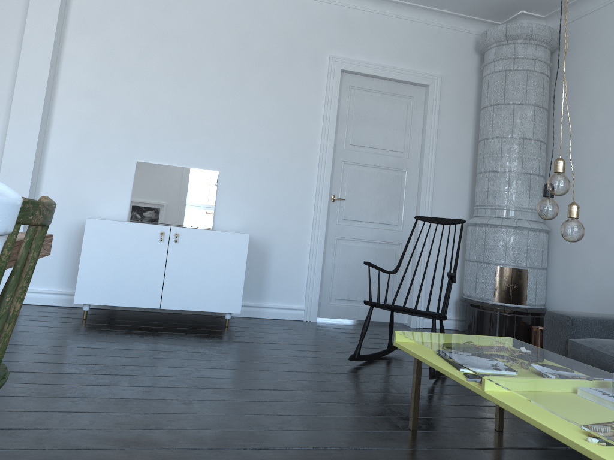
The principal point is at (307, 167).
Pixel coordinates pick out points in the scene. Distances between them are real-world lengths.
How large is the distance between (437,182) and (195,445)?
12.5 ft

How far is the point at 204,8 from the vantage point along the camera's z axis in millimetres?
4762

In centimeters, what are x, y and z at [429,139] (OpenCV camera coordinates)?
(120, -27, 518)

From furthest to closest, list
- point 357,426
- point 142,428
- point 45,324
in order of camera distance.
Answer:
point 45,324 > point 357,426 > point 142,428

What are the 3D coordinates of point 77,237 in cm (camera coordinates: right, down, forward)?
(-188, 58, 433)

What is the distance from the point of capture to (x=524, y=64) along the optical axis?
4.83 meters

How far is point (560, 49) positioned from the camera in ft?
16.5

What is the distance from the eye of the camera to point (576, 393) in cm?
757

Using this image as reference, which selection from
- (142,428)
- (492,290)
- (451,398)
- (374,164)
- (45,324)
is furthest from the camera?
(374,164)

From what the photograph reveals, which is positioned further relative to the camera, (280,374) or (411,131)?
(411,131)

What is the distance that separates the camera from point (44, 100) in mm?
4170

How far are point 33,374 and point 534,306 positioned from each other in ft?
12.6

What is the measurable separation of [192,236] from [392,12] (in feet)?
9.67

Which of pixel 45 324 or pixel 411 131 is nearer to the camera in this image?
pixel 45 324

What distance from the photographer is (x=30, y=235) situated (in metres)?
1.05

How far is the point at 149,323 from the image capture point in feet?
12.9

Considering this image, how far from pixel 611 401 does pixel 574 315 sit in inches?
229

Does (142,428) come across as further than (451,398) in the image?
No

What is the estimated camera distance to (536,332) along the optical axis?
4329 millimetres

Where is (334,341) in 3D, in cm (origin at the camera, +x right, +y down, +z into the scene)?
(21, 131, 398)

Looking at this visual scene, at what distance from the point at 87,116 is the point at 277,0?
6.56 feet

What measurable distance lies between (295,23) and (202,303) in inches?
105

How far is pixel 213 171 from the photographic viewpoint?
4647mm
